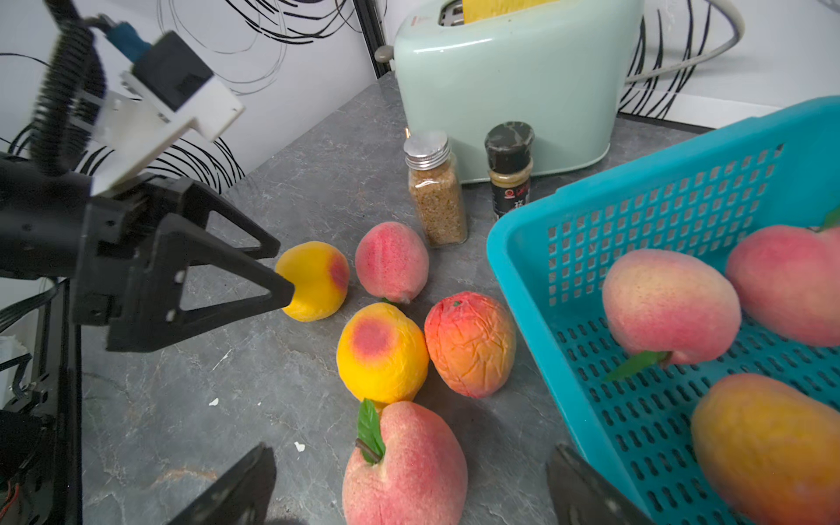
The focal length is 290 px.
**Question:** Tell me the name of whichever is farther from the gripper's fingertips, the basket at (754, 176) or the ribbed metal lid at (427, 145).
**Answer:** basket

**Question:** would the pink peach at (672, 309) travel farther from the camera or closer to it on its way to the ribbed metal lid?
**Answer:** farther

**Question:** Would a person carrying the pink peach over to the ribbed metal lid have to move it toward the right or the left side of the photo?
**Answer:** left

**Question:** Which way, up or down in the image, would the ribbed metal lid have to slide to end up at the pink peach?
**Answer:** down

